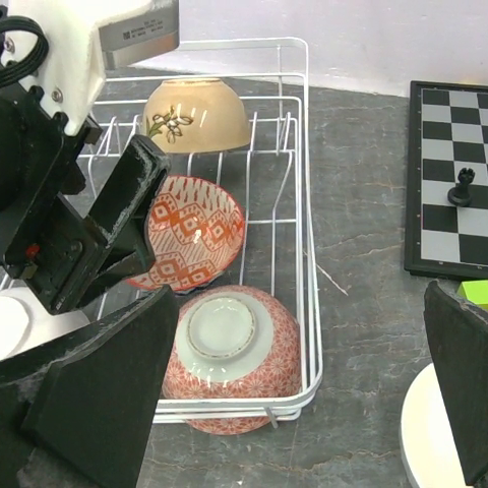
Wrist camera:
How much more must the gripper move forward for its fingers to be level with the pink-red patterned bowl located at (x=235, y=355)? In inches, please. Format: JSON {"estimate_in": 1.8}
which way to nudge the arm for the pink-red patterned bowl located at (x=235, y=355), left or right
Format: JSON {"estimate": "left"}
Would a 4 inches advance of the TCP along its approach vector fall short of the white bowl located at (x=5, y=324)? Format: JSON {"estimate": false}
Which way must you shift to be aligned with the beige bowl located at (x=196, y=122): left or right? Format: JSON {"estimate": "left"}
